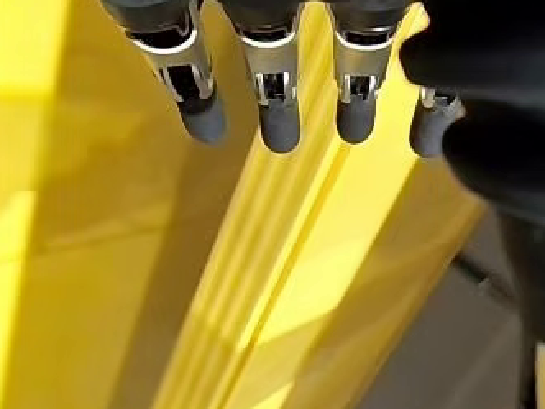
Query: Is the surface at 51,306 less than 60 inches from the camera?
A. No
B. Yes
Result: B
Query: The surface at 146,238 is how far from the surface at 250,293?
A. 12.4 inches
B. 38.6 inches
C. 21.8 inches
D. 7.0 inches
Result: C
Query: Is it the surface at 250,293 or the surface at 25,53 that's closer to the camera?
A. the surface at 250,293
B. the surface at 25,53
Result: A
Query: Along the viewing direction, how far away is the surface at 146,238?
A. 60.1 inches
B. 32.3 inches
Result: B
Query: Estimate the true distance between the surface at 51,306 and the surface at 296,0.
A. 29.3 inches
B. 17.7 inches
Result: A
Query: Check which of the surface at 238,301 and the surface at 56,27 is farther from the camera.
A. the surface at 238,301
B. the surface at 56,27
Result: B
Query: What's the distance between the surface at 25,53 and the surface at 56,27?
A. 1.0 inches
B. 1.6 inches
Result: B
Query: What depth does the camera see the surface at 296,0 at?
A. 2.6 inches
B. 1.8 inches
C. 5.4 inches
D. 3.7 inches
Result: D
